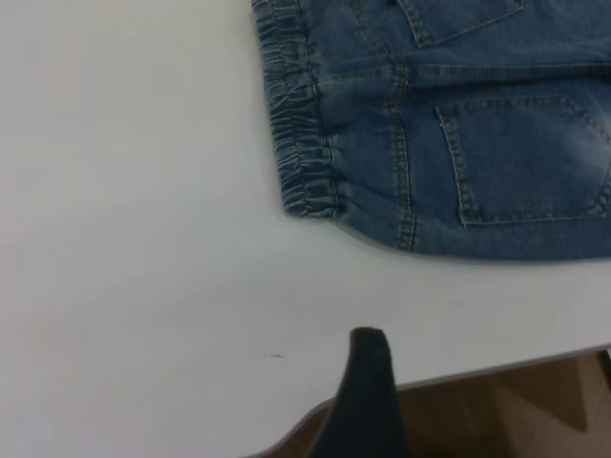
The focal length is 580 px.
**Looking at this photo, what's the depth of the spot at (54, 222)?**
About 0.459 meters

**camera to the spot at (445, 142) distance pls**
About 0.468 meters

**Check: the spot at (546, 227) nearer than 1 meter to camera? Return a boolean.**
True

